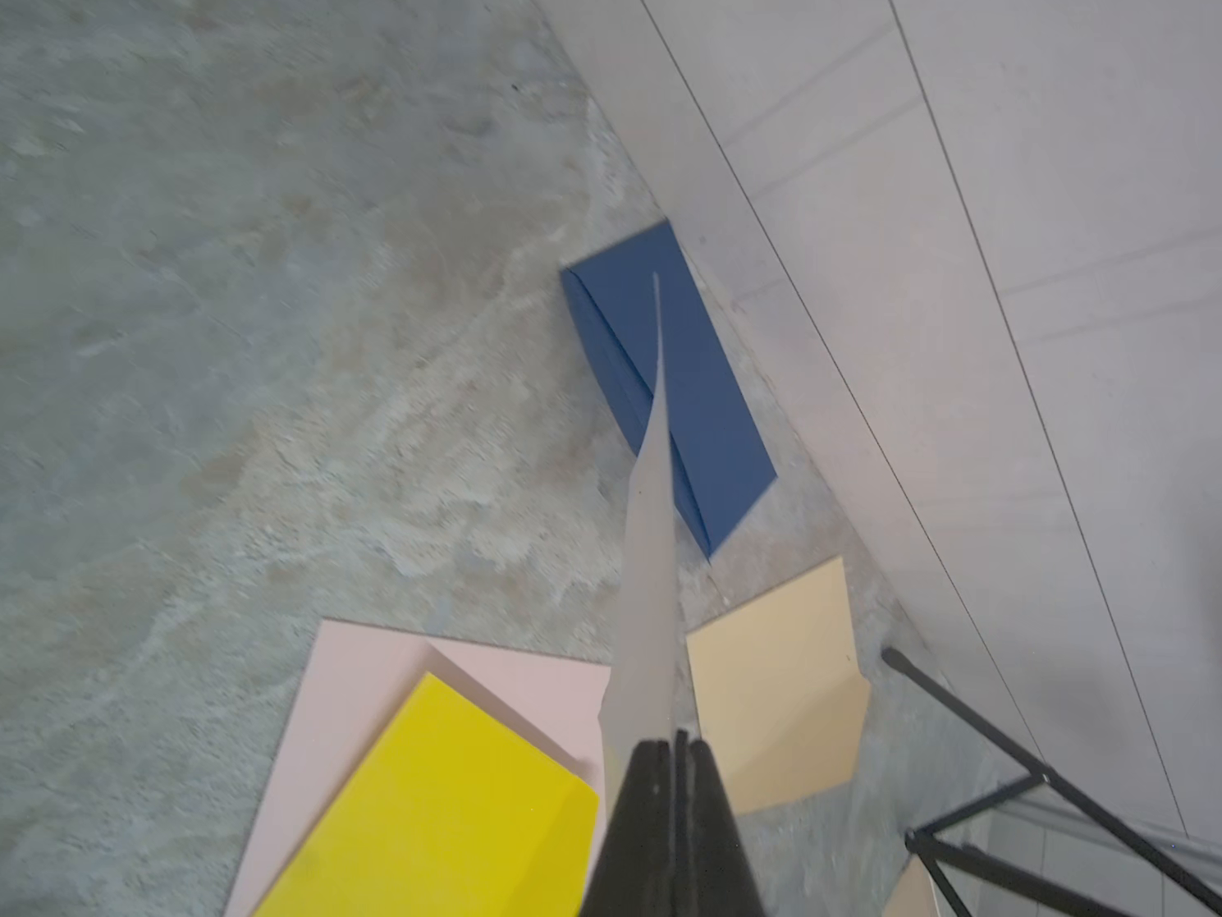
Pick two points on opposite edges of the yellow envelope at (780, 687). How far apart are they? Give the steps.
Actual span ≈ 16.4 cm
Opposite edges: (760, 596), (804, 795)
Apparent span = √((804 − 760)² + (795 − 596)²) = 204 px
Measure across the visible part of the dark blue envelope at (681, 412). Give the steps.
Actual span ≈ 21.5 cm
Opposite edges: (609, 247), (732, 529)
Apparent span = √((732 − 609)² + (529 − 247)²) = 308 px
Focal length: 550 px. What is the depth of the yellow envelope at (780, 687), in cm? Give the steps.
Depth = focal length × actual span ÷ apparent span = 550 × 16.4 ÷ 204 = 44.2 cm
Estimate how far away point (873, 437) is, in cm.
50.3
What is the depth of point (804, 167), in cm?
38.8
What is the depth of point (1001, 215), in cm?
34.7
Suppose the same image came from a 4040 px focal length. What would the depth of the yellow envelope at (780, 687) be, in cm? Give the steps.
Depth = focal length × actual span ÷ apparent span = 4040 × 16.4 ÷ 204 = 324.8 cm
